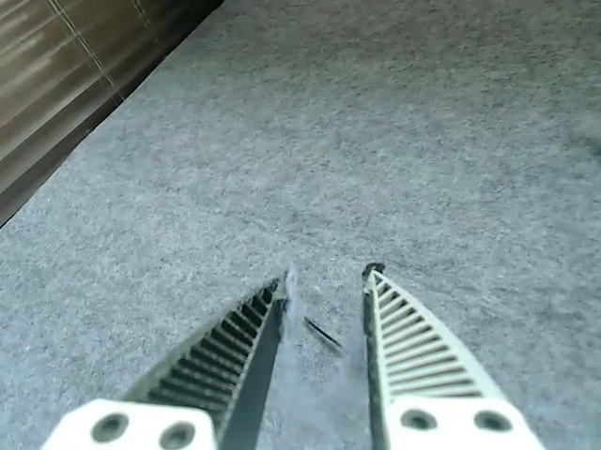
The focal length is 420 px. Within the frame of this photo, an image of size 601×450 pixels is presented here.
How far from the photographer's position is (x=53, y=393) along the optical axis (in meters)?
0.26

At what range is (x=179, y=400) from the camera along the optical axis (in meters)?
0.08

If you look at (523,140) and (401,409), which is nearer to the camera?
(401,409)

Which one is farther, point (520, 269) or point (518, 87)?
point (518, 87)

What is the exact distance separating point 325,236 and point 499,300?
0.345 feet

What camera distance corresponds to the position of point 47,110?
421 mm

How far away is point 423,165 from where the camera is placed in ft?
0.92

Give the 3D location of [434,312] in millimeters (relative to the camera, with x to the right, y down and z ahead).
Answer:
(69, 46, 218)

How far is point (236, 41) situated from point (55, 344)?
1.150 feet

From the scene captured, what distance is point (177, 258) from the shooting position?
0.977ft

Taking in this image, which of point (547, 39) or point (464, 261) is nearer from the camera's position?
point (464, 261)

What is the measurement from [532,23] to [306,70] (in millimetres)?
187

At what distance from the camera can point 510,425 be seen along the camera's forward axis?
0.07 meters

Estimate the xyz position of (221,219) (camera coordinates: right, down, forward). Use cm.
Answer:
(-5.7, -0.3, 30.7)

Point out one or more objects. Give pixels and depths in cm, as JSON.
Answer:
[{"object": "small dark scrap", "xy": [321, 332], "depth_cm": 23.1}]

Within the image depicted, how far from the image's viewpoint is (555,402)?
0.18 m

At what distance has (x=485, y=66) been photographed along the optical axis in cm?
32.1

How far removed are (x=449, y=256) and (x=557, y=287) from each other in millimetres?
52
